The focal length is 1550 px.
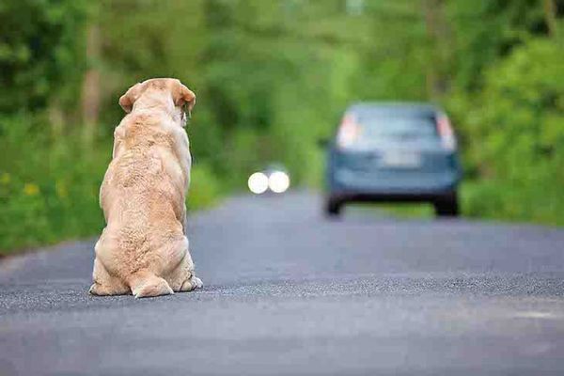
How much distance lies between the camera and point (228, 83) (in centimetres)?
6091

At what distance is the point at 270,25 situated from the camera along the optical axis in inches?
2151

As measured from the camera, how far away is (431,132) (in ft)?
82.6

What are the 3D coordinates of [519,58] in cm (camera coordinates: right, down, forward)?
(382, -208, 2503)

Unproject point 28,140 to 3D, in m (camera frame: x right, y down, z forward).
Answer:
(-3.38, -0.63, 20.77)

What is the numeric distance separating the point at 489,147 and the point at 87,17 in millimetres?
6971

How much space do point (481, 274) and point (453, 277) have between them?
1.38 ft

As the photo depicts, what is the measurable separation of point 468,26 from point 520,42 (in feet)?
3.34

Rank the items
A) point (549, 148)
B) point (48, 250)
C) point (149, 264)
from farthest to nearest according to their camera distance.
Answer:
point (549, 148) → point (48, 250) → point (149, 264)

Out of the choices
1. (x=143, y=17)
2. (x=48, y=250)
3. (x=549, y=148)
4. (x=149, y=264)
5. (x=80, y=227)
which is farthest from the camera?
(x=143, y=17)

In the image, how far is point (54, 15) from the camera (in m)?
23.5

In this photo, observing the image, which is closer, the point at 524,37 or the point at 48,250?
the point at 48,250

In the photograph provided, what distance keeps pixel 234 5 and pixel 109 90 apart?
2145cm

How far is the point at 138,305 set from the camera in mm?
9195

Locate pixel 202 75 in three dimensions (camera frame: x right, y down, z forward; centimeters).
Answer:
(-278, -393, 5438)

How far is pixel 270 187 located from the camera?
73.7 m

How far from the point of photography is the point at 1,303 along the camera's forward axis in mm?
9992

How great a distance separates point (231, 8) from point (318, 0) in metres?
17.1

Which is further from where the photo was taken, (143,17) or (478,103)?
(143,17)

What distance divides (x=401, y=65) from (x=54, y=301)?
32.7 metres

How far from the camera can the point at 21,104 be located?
79.9 ft

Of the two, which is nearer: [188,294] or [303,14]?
[188,294]

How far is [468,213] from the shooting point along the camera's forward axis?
27531mm
